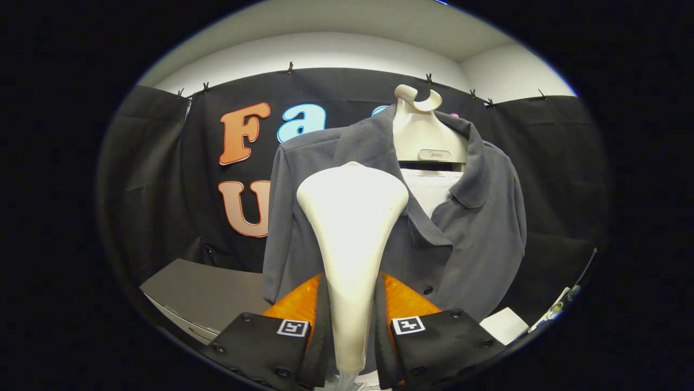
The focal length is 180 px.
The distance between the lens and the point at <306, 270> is 20 centimetres.
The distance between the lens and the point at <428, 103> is 21 centimetres.
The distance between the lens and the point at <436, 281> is 20 centimetres.
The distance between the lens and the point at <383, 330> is 6 centimetres.
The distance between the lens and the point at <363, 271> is 12 centimetres.
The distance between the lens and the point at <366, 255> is 12 centimetres.
